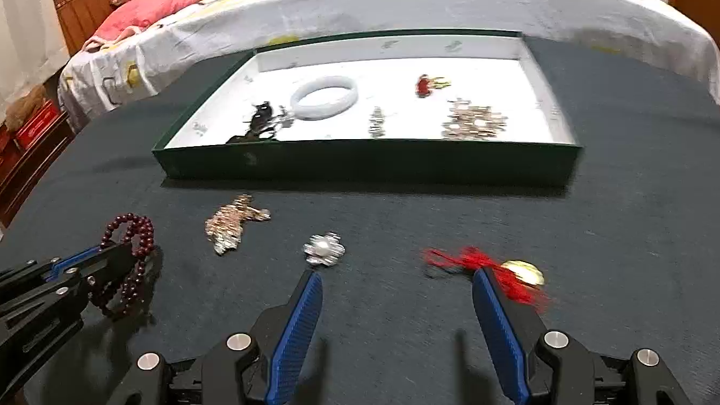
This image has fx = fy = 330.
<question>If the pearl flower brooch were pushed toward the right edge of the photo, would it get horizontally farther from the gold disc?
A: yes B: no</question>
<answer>B</answer>
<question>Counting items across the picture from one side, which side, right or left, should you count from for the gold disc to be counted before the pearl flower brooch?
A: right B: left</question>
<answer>A</answer>
